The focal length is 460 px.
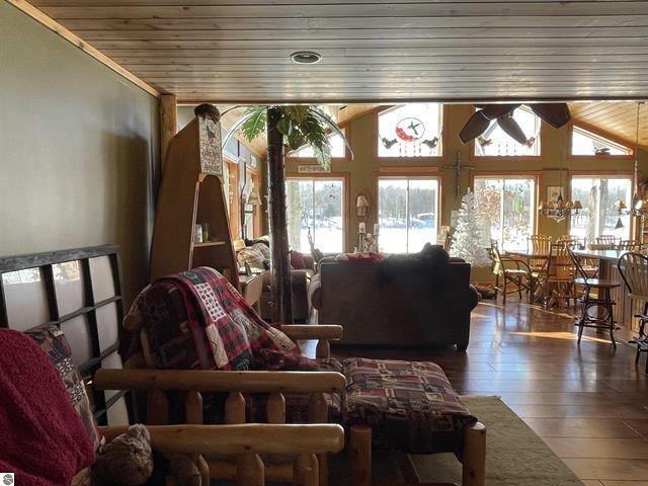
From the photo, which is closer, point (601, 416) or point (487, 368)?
point (601, 416)

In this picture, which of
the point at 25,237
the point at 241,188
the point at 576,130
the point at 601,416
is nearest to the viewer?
the point at 25,237

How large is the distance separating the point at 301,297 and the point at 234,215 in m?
2.02

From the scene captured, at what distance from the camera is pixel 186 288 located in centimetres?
190

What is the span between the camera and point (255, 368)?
7.04 ft

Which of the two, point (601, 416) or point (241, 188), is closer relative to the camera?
point (601, 416)

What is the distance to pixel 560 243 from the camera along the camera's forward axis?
6.70 metres

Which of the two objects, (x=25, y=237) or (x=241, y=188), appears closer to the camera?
(x=25, y=237)

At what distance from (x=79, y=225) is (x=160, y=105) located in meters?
1.26

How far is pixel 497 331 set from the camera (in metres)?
5.02

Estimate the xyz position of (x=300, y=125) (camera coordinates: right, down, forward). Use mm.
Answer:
(-219, -1085, 4215)

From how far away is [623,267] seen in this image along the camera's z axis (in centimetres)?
436

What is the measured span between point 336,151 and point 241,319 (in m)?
7.44

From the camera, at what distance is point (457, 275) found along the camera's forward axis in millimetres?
4238

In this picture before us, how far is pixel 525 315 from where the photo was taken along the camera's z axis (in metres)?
5.89

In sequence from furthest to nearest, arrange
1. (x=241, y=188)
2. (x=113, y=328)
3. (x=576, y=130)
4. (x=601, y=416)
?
1. (x=576, y=130)
2. (x=241, y=188)
3. (x=601, y=416)
4. (x=113, y=328)

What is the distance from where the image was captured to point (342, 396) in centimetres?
187

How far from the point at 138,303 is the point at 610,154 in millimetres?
9850

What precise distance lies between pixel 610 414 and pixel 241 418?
2.44 metres

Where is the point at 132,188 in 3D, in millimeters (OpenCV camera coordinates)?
(-1109, -313, 2648)

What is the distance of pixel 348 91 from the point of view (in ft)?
9.95

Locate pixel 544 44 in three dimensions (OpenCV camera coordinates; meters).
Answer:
(1.04, -0.94, 2.16)

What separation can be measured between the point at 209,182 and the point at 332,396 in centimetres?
177
